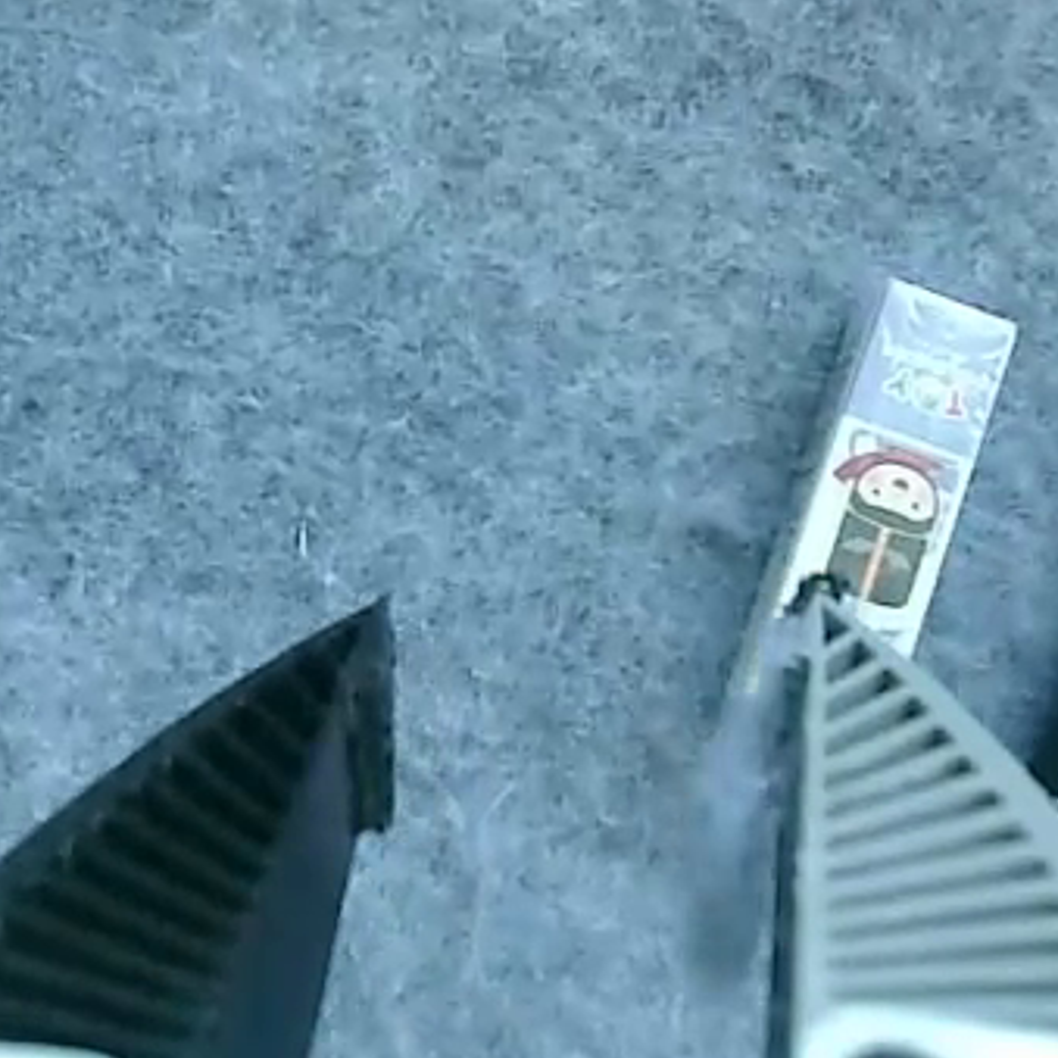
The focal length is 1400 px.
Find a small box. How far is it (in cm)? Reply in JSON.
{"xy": [922, 351], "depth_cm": 17.2}
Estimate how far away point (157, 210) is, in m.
0.187
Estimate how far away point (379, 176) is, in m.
0.188
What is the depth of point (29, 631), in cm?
17.5
